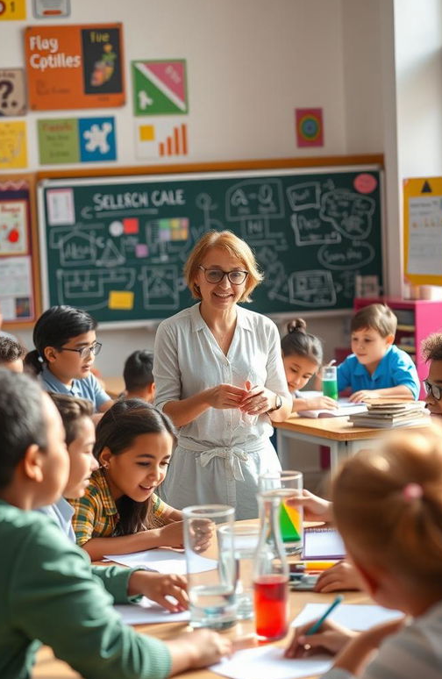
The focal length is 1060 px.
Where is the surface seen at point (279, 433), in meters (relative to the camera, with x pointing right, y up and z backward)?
(0.28, -0.45, -5.04)

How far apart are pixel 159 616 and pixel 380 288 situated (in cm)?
487

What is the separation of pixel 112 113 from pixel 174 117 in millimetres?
373

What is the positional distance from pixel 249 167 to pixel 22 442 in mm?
5051

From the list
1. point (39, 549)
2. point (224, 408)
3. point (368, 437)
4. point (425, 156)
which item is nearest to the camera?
point (39, 549)

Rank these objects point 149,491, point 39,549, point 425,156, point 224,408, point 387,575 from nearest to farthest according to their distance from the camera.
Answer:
1. point 387,575
2. point 39,549
3. point 149,491
4. point 224,408
5. point 425,156

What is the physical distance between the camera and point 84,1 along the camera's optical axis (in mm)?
6339

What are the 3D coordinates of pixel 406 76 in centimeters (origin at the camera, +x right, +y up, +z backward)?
(105, 149, -600)

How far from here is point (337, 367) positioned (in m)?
5.54

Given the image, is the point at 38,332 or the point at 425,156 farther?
the point at 425,156

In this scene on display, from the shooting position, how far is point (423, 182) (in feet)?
19.2

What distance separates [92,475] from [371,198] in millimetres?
4449

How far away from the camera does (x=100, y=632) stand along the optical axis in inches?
61.3

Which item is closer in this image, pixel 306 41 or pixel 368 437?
pixel 368 437

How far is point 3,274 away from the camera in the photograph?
631cm

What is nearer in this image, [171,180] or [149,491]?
[149,491]

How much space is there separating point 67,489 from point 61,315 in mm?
1781

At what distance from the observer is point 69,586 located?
153cm

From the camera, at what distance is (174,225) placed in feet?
21.0

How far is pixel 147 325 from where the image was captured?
645 centimetres

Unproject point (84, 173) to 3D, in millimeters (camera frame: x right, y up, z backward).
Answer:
(-812, 989, -6320)

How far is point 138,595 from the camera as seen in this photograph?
206cm

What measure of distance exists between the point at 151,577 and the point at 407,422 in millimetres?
2468
